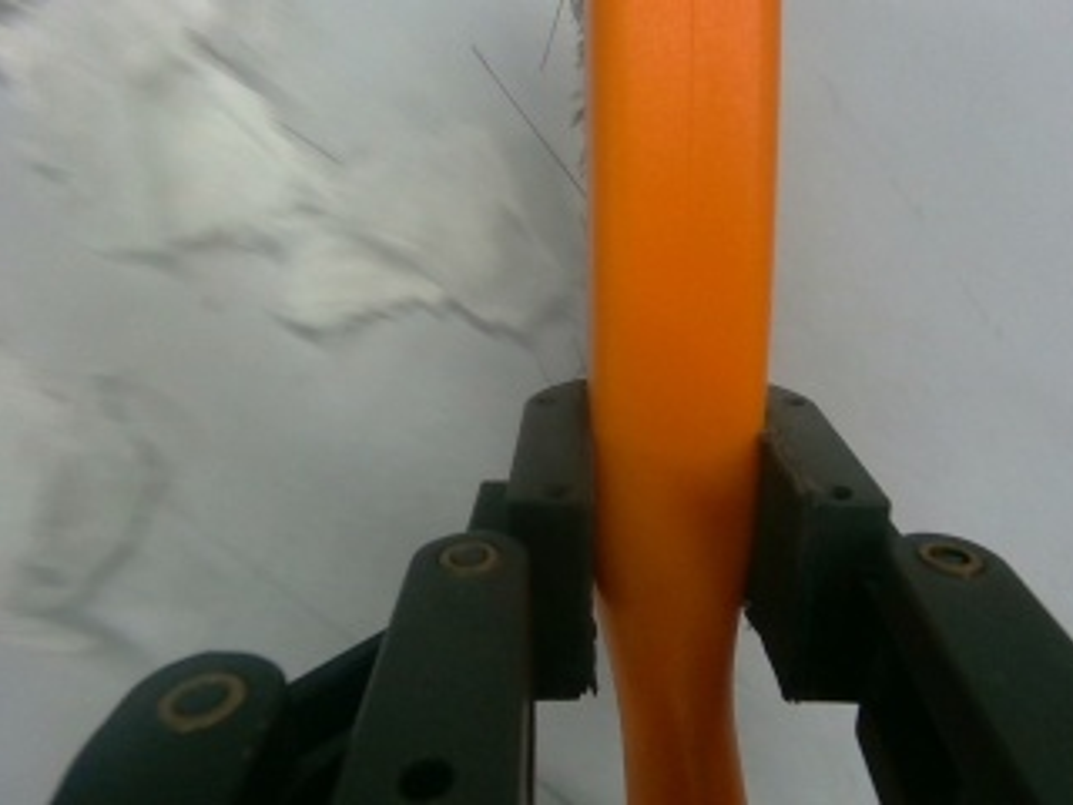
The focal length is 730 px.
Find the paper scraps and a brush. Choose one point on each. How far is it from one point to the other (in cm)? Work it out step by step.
Paper scraps: at (353, 280), depth ~ 17.9 cm
Brush: at (682, 253), depth ~ 8.4 cm
Gap in the image plane ~ 7.1 cm
Depth gap = 17.9 - 8.4 = 9.5 cm
Total distance = sqrt(gap in the image plane**2 + depth gap**2) = sqrt(7.1**2 + 9.5**2) = 11.9 cm
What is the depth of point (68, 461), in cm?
17.5
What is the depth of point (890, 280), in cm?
17.9
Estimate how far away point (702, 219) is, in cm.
8.3
